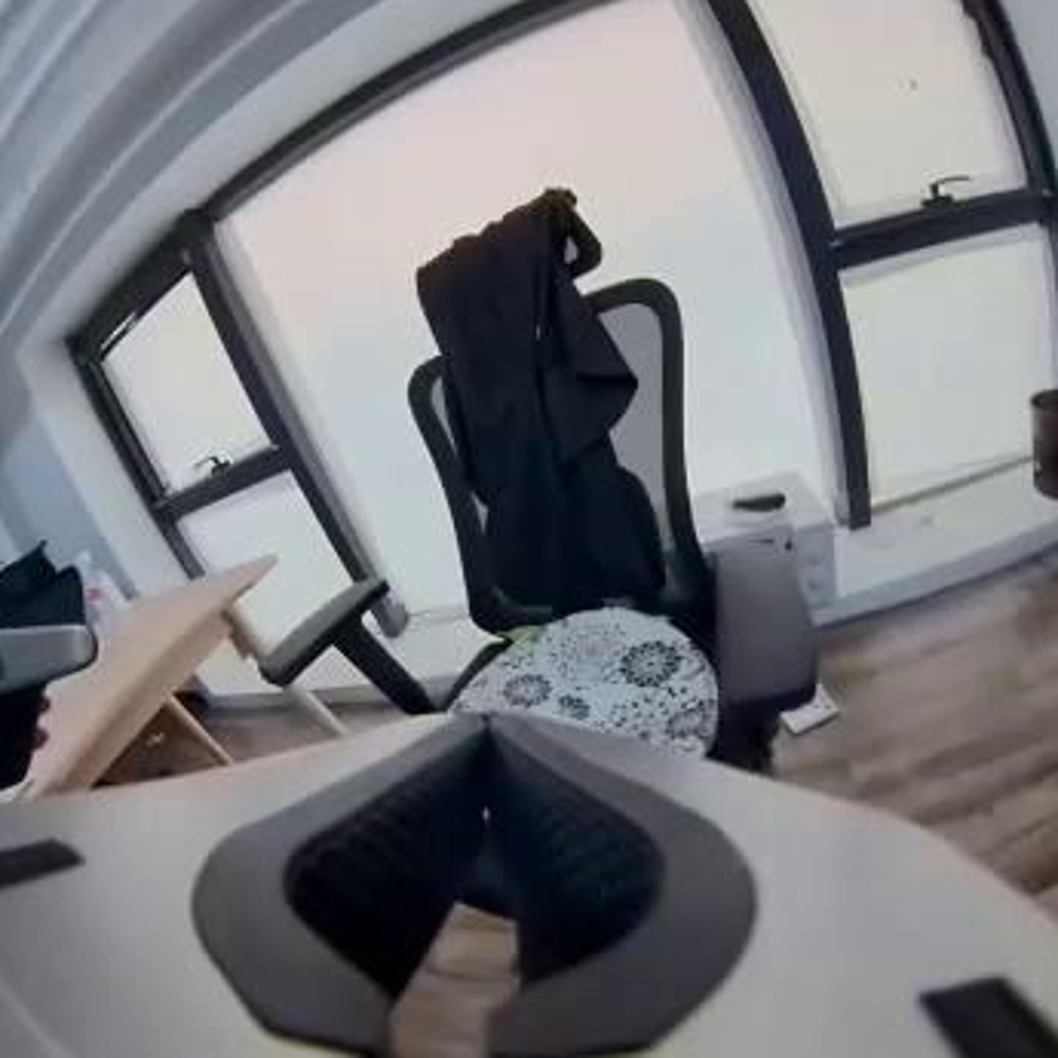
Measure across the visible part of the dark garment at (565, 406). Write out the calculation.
Actual size ~ 32.5 cm
Opposite edges: (452, 435), (637, 388)
Size in pixels = sqrt((637 - 452)**2 + (435 - 388)**2) = 191 px
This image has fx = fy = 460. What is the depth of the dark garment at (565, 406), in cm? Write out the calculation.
Depth = focal length * actual size / size in pixels = 460 * 32.5 / 191 = 78.3 cm
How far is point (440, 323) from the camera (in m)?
0.842
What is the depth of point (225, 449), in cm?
168.9
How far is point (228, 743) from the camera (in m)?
1.595
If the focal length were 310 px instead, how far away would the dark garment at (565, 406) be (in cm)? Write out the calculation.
Depth = focal length * actual size / size in pixels = 310 * 32.5 / 191 = 52.7 cm
